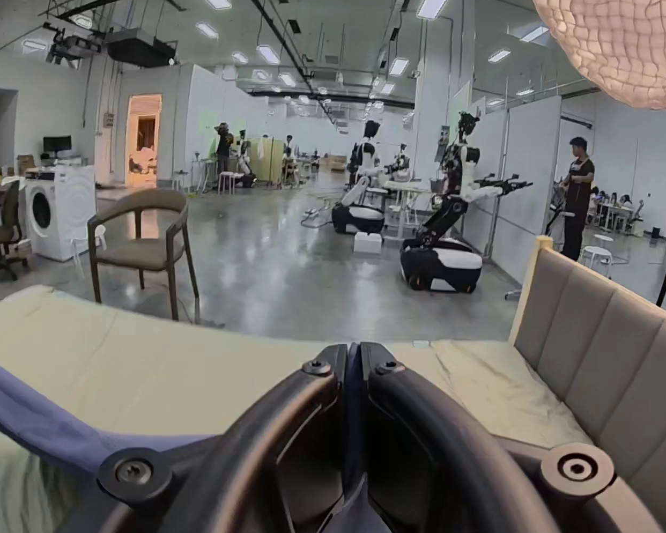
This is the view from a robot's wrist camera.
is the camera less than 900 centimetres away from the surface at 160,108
yes
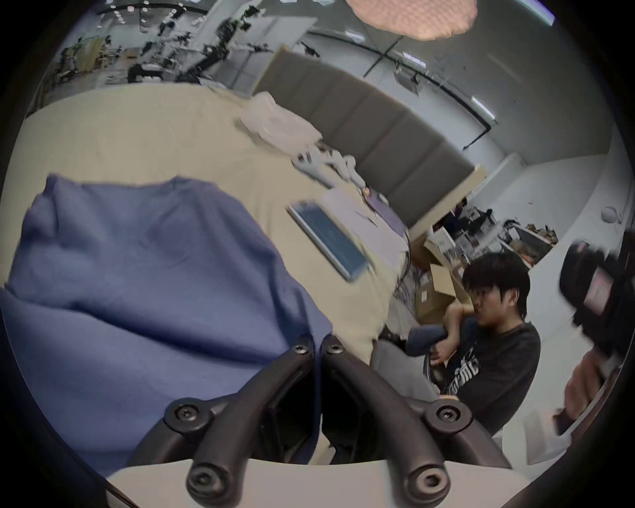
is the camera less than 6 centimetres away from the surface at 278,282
no
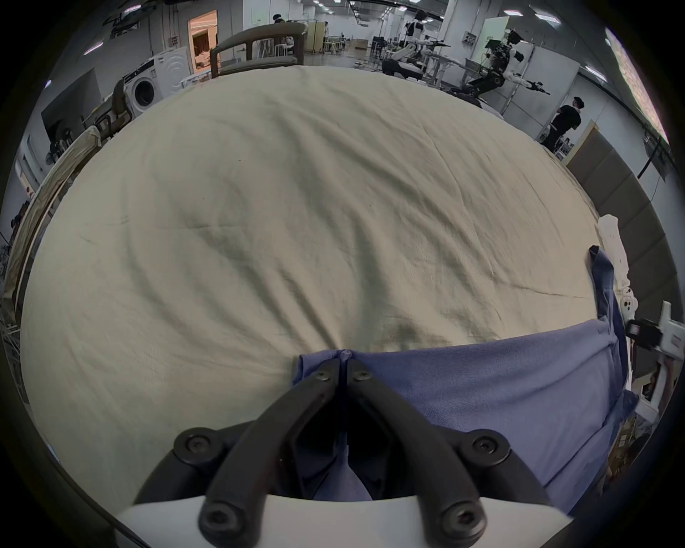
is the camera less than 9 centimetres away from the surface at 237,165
no
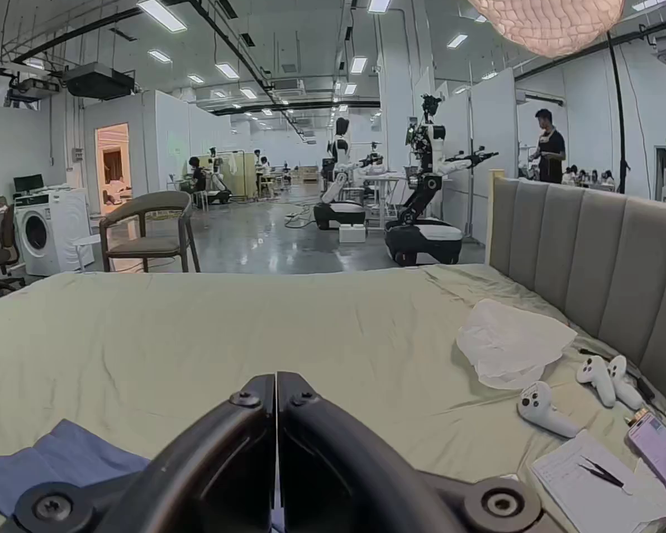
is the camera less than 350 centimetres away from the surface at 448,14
no
